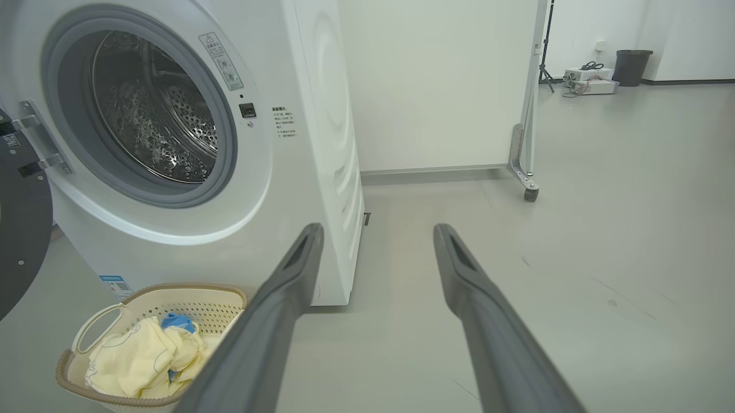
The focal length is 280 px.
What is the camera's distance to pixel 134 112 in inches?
23.98

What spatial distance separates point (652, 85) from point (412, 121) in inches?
108.92

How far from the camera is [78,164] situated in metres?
0.51

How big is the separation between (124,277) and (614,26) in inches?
145.67

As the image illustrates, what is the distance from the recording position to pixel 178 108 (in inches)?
27.32

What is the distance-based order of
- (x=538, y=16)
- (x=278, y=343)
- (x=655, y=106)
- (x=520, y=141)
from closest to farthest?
(x=278, y=343)
(x=538, y=16)
(x=520, y=141)
(x=655, y=106)

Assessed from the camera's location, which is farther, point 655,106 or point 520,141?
point 655,106

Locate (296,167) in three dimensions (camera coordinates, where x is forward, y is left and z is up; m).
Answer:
(0.464, 0.117, 0.099)

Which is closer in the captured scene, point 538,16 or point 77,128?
point 77,128

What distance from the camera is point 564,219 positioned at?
882 millimetres

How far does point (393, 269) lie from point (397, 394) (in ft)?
1.10

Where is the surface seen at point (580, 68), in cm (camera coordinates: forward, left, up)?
(251.5, -196.3, 146.9)

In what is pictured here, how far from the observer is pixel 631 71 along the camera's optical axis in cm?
214.9

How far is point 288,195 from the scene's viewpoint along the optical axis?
0.49 m

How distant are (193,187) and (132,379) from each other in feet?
1.15

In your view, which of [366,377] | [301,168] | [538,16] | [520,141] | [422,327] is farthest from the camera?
[520,141]

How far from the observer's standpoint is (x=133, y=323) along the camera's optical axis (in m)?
0.57

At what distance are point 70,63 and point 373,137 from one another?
0.80 metres

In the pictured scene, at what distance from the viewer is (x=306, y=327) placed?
0.65 metres

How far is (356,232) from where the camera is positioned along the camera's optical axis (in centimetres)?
81.5

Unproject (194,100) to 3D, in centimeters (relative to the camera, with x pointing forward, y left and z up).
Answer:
(68.5, 42.4, 31.5)

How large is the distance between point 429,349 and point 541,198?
747 mm

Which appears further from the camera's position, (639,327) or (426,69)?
(426,69)
